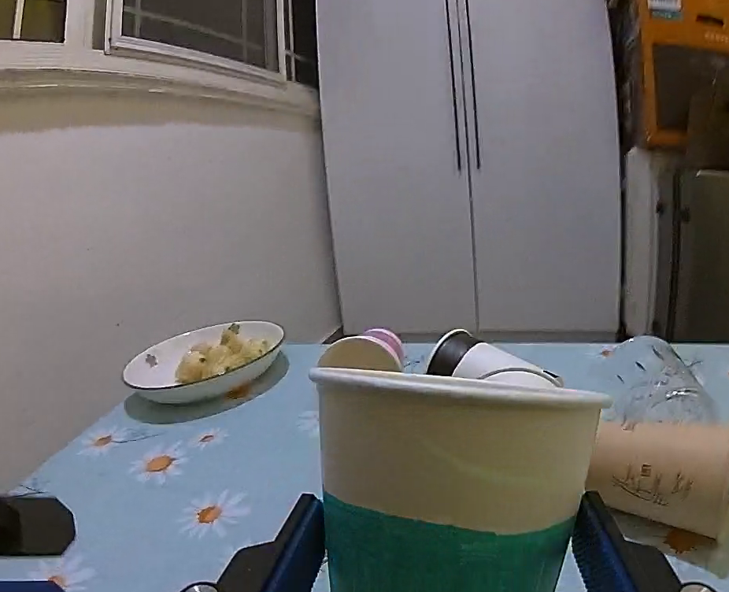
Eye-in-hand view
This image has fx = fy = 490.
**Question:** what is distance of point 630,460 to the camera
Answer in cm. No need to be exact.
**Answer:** About 22 cm

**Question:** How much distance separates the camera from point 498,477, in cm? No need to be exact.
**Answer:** About 8 cm

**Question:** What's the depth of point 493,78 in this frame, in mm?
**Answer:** About 1452 mm

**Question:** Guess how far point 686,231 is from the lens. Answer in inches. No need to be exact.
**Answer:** About 39 in

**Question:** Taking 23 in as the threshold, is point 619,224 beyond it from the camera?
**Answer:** Yep

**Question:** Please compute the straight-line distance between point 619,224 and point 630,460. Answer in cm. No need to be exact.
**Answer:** About 144 cm

